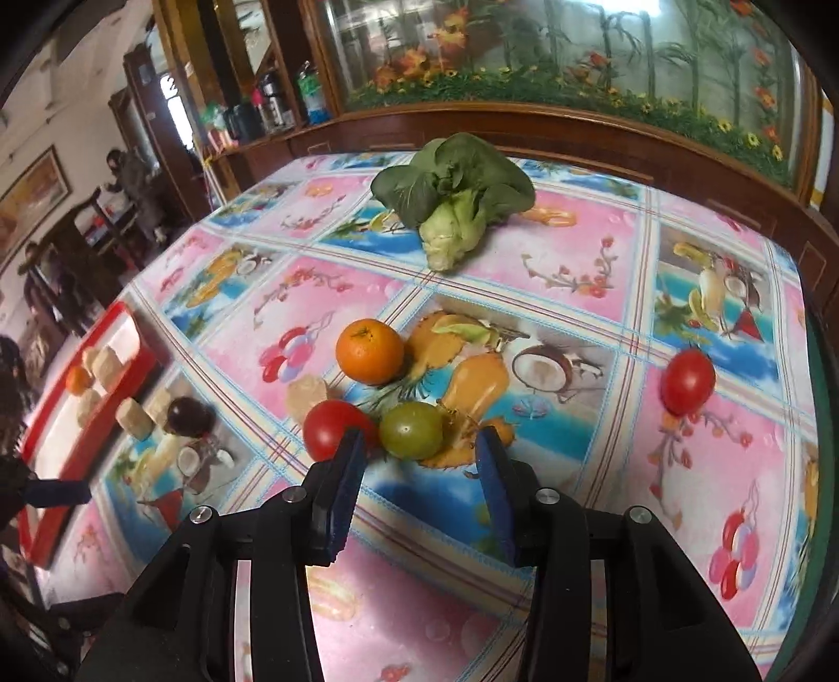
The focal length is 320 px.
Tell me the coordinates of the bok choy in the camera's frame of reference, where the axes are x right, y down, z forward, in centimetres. (2.7, -10.3, 20.4)
